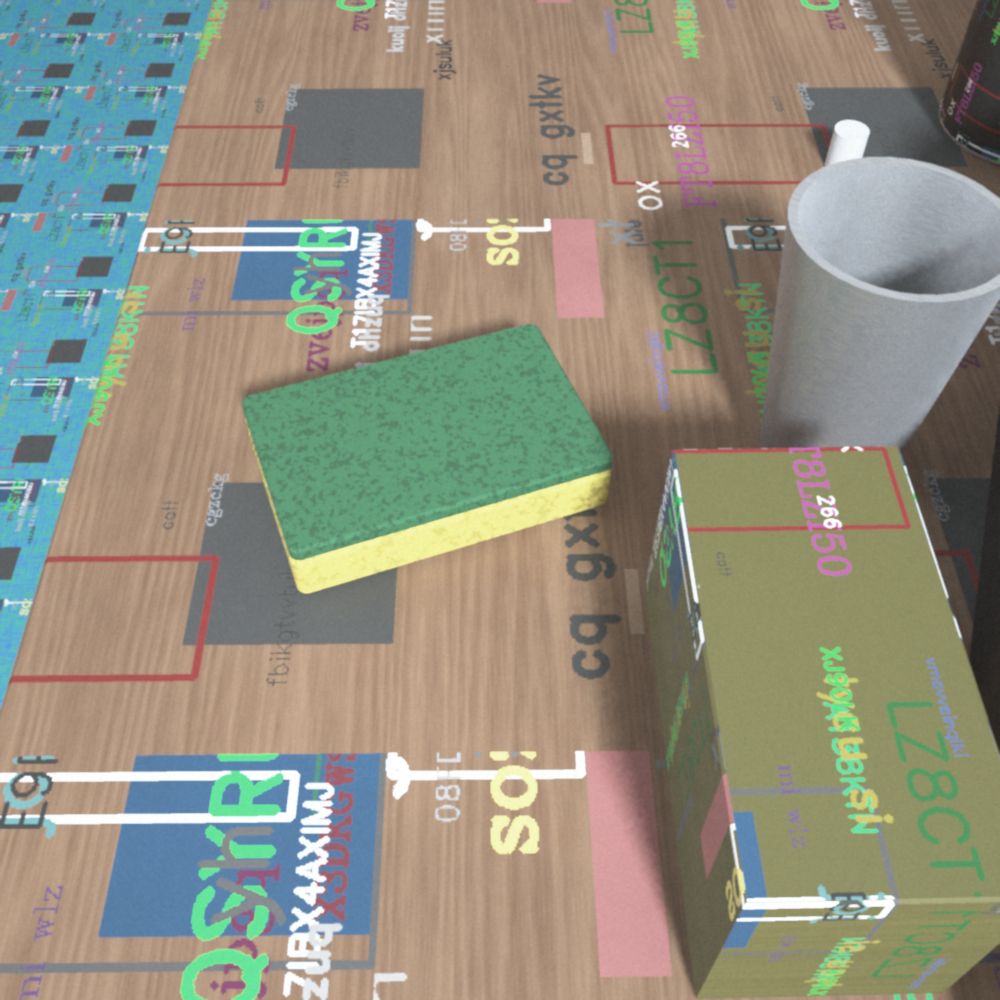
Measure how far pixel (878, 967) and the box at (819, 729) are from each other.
Roughly 6.2 cm
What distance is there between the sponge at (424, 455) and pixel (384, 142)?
Roughly 21.6 cm
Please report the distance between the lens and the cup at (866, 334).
Roughly 31.6 cm
